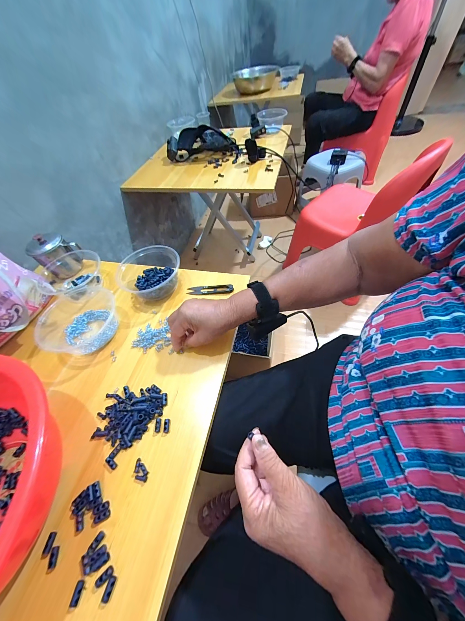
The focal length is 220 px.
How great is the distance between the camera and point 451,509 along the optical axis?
0.488ft

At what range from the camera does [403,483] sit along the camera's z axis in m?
0.18

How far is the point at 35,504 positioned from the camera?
0.871ft

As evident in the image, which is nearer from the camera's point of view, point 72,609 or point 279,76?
point 72,609

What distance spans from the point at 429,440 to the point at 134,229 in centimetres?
105.6

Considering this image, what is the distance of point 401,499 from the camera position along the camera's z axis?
0.19m

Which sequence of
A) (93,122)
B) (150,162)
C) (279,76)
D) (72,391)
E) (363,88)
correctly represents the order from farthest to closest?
1. (279,76)
2. (363,88)
3. (150,162)
4. (93,122)
5. (72,391)

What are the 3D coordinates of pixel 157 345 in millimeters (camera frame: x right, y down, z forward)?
(-142, 67, 408)

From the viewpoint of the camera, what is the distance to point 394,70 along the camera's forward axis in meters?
1.16

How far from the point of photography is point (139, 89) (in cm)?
83.8

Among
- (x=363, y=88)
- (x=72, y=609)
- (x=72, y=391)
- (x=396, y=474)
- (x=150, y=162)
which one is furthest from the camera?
(x=363, y=88)

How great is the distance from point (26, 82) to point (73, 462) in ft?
2.79

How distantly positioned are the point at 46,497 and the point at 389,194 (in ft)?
3.31

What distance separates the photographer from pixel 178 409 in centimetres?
34.2

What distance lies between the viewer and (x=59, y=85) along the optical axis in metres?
0.59

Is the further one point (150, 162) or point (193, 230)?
point (193, 230)

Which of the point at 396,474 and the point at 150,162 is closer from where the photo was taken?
the point at 396,474

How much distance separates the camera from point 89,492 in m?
0.29

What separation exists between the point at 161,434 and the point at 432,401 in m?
0.33

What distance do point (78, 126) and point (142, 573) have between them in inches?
40.14

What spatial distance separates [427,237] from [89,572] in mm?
506

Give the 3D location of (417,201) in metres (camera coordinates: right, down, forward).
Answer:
(0.185, -0.108, 0.215)

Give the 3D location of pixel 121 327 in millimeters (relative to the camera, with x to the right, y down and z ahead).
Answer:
(-230, 34, 447)
